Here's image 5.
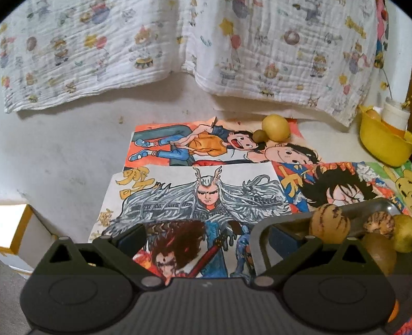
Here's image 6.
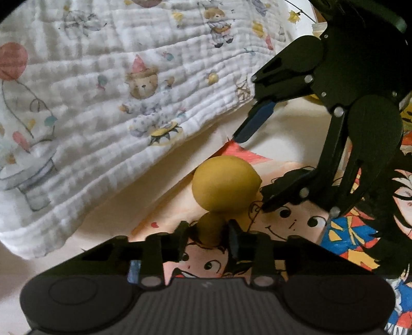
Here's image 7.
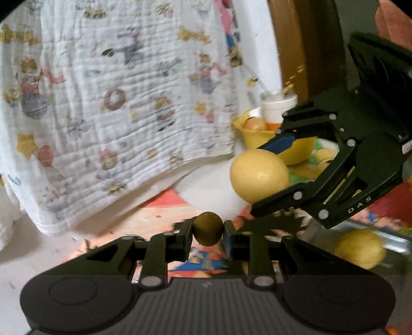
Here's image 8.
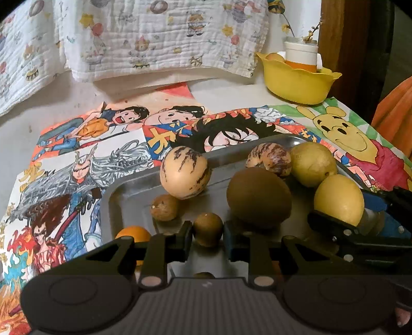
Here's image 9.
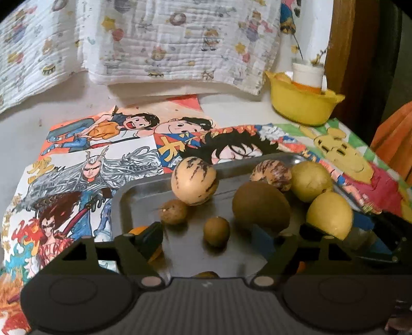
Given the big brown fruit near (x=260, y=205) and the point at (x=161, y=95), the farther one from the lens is the point at (x=161, y=95).
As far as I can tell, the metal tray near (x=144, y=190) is 8.9 in from the camera.
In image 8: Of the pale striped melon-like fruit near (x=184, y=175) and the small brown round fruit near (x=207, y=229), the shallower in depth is the small brown round fruit.
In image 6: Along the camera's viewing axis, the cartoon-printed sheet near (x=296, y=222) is 5.9 in out.
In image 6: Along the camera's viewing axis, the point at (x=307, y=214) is 5.9 in out.
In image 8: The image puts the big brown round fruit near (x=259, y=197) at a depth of 6.1 in.
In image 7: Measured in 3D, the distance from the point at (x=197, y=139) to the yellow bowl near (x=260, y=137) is 5.1 in.
